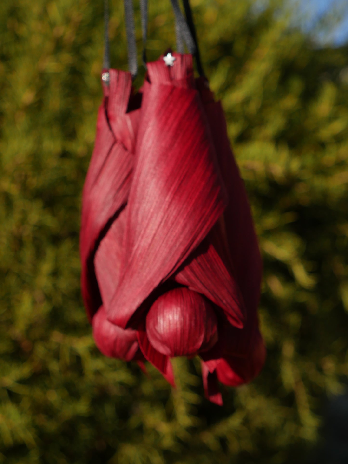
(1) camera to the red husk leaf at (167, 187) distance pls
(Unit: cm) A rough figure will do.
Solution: 22 cm
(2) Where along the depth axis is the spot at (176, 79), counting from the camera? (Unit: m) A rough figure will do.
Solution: 0.23 m
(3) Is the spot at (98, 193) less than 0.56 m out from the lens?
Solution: yes
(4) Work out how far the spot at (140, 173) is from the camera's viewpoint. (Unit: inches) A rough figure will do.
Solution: 9 in
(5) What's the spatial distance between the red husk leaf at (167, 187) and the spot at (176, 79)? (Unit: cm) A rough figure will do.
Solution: 4 cm
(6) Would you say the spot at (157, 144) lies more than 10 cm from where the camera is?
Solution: yes
